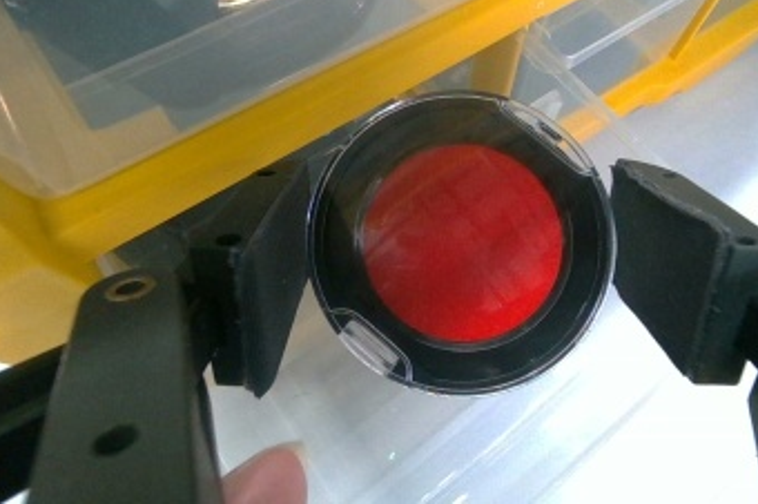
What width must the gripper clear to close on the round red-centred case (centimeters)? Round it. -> ~6 centimeters
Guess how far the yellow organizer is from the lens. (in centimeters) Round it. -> ~11 centimeters
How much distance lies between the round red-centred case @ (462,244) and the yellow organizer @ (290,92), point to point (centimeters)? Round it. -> ~5 centimeters
